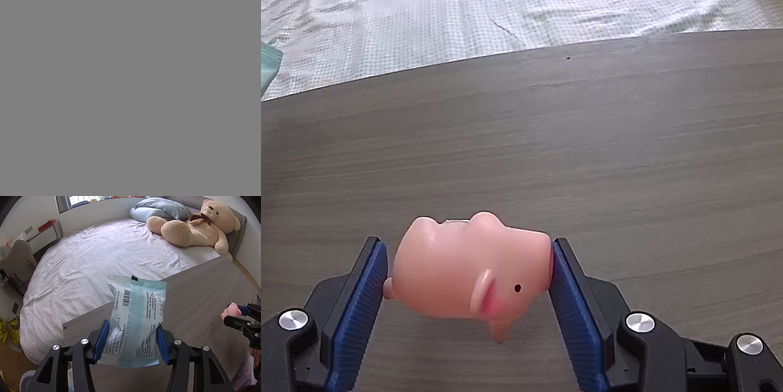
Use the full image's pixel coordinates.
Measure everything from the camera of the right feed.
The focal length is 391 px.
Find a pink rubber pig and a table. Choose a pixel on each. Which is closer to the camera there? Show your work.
Pink rubber pig: pixel (470, 273), depth ≈ 9.9 cm
Table: pixel (657, 137), depth ≈ 17.9 cm
Compare the depths: 9.9 < 17.9
Answer: pink rubber pig
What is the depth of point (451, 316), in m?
0.101
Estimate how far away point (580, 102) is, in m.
0.206
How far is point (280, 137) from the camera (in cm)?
26.0
